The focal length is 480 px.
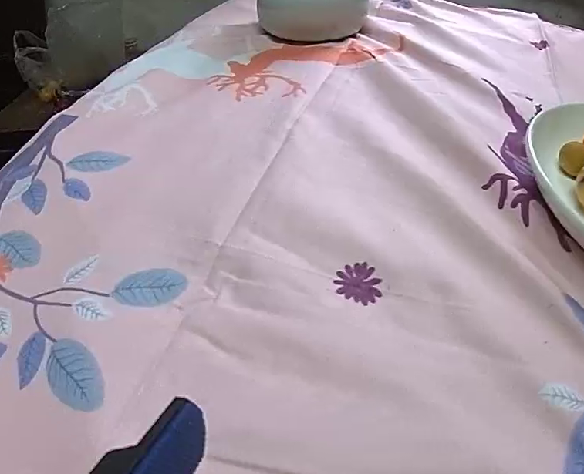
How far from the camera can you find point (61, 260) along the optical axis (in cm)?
25.7

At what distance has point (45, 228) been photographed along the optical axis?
275mm

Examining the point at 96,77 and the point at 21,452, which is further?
the point at 96,77

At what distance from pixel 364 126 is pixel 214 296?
0.20m

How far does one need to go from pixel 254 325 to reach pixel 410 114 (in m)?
0.24

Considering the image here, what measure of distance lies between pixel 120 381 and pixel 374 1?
66.3cm

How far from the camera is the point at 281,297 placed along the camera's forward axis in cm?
23.8

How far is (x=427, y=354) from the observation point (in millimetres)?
208

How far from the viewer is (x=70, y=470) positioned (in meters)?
0.17

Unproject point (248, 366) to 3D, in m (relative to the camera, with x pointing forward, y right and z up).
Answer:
(0.207, -0.021, -0.057)

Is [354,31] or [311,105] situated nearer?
[311,105]

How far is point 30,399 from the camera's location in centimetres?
18.9

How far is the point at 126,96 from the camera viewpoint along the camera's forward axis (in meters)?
0.41

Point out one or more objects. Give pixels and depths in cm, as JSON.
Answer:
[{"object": "pale green lidded jar", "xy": [314, 1], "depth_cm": 49.5}]

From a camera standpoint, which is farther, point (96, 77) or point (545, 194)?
point (96, 77)

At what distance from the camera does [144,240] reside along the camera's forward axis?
0.27 meters

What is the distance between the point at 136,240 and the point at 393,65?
32.9 centimetres

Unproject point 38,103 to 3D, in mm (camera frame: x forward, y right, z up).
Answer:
(1087, -680, 348)
